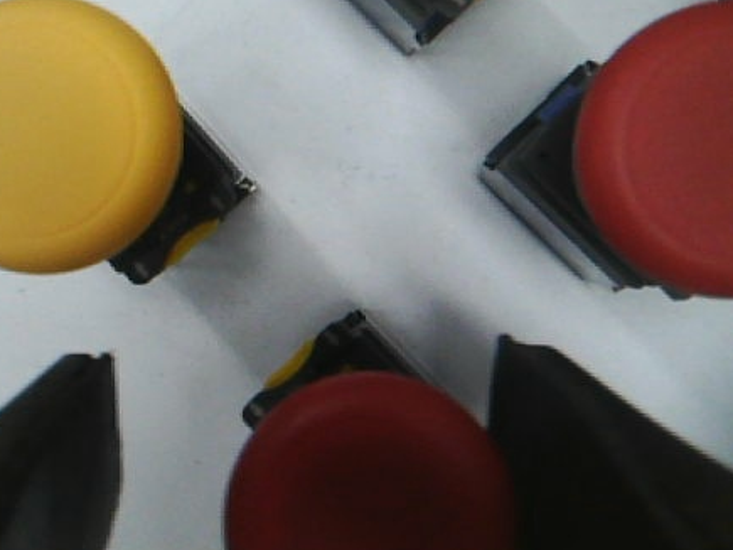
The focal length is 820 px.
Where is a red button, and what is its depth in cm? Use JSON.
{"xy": [371, 517], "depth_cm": 10.6}
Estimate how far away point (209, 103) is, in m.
0.185
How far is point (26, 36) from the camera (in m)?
0.111
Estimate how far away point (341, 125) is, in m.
0.183
